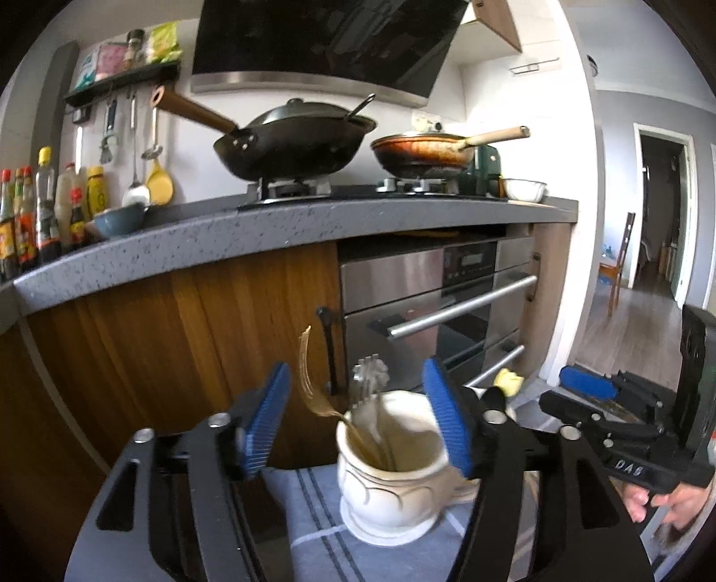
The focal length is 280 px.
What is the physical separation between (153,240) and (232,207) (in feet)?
1.987

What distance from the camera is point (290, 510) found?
0.236 m

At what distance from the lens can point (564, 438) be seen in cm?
6.1

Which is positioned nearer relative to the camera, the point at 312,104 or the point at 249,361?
the point at 249,361

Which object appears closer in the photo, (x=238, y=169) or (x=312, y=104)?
(x=312, y=104)

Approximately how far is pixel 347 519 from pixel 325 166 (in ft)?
1.938

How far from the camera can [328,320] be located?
369 millimetres

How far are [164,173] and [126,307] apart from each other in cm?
59.2

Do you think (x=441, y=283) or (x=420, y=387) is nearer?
(x=441, y=283)

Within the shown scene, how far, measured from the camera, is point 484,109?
1017mm

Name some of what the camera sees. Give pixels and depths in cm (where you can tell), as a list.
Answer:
- cream fork jar (394, 488): 14.7 cm
- gold fork (313, 390)

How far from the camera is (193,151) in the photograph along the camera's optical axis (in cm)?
63.5

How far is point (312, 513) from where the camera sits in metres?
0.231

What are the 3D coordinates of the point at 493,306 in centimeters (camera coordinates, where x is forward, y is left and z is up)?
(62.4, -33.6, -2.7)

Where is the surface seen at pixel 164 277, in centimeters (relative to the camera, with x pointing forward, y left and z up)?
(25.5, 21.9, 2.1)

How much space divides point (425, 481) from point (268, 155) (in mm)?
534

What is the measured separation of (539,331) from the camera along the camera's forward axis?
0.886m

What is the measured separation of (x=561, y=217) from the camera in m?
0.700
